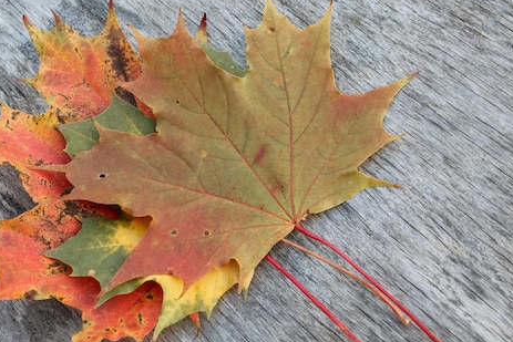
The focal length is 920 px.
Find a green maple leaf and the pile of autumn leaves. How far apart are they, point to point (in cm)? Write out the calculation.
Green maple leaf: at (232, 149), depth ~ 37.1 cm
Pile of autumn leaves: at (90, 159), depth ~ 36.4 cm
Gap in the image plane ~ 5.6 cm
Depth gap = 37.1 - 36.4 = 0.7 cm
Straight-line distance = sqrt(gap in the image plane**2 + depth gap**2) = sqrt(5.6**2 + 0.7**2) = 5.6 cm
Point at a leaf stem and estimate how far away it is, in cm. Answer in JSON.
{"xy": [386, 292], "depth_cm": 38.1}
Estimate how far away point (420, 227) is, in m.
0.396
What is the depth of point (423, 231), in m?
0.395
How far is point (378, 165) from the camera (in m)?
0.404
